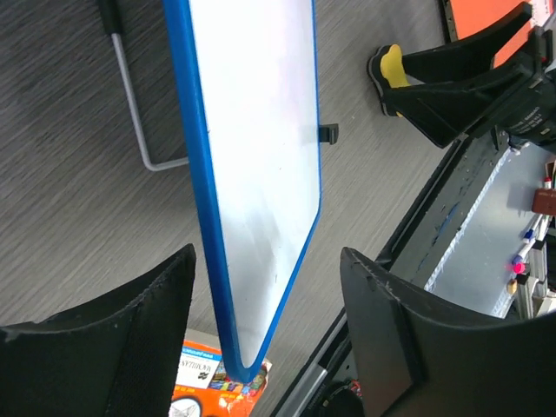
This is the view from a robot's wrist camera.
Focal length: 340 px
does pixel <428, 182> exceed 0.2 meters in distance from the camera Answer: Yep.
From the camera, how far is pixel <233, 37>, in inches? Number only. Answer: 4.5
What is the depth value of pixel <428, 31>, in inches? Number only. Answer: 16.1
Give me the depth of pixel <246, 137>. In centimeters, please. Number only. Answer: 12.8
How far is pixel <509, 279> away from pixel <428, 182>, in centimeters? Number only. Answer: 52.9
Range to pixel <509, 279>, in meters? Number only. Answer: 0.828
